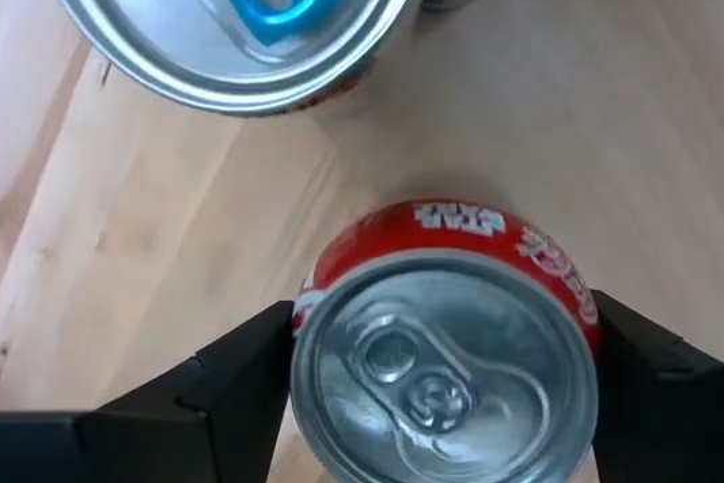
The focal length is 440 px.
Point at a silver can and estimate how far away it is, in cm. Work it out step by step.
Location: (446, 388)
Edges: (292, 367), (594, 367)
Span in the image = 594 - 292 = 302 px
Real span ≈ 5.4 cm
Depth = focal length × real span / span in the image = 440 × 5.4 / 302 = 7.9 cm
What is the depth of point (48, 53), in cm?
23.2
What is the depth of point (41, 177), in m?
0.252
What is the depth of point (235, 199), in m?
0.248
